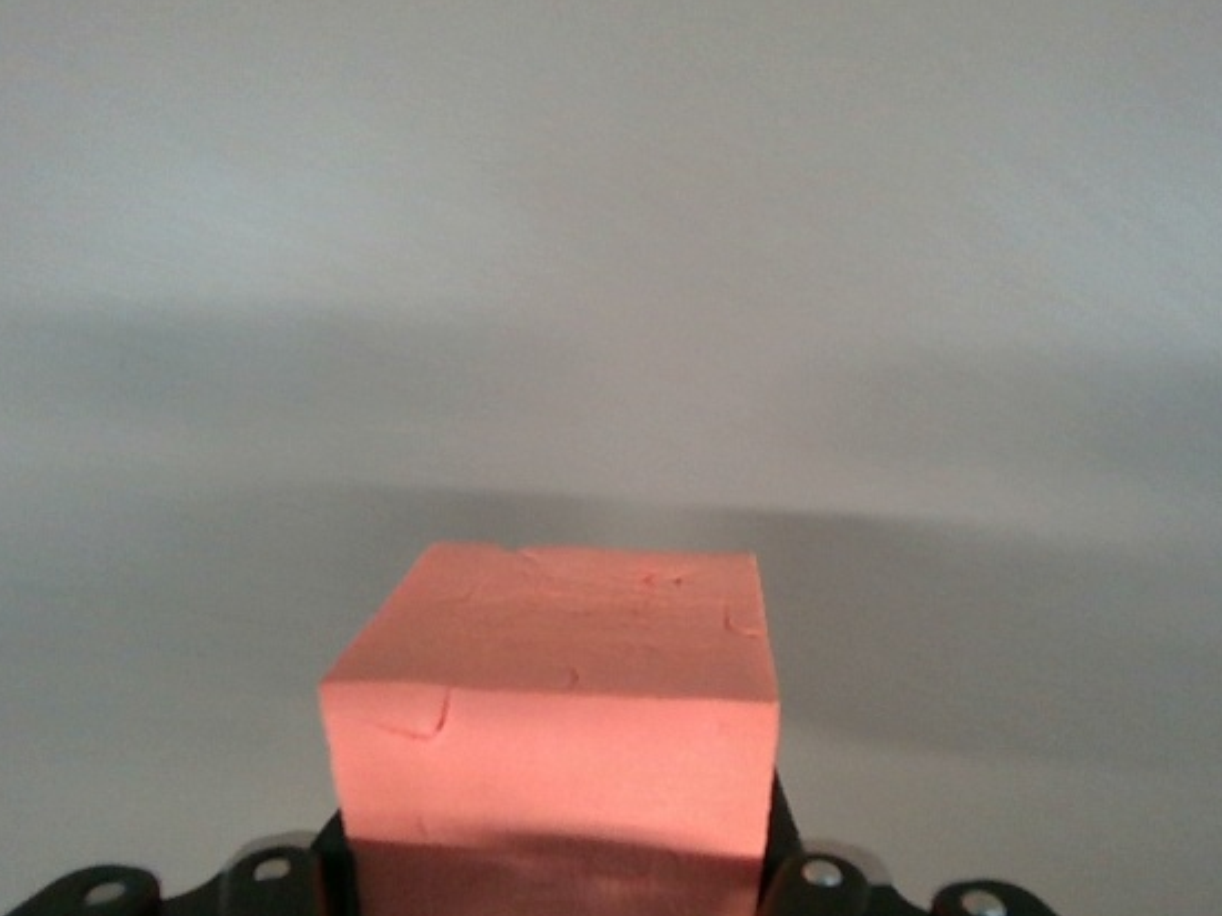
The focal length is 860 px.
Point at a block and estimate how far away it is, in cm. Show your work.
Location: (551, 719)
Opposite edges: (335, 781), (770, 781)
Size in pixels = 770 − 335 = 435 px
Actual size ≈ 5.9 cm
Depth = focal length × actual size ÷ size in pixels = 860 × 5.9 ÷ 435 = 11.7 cm
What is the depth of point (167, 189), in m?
0.25
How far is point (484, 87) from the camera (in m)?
0.23
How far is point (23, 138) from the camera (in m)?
0.25
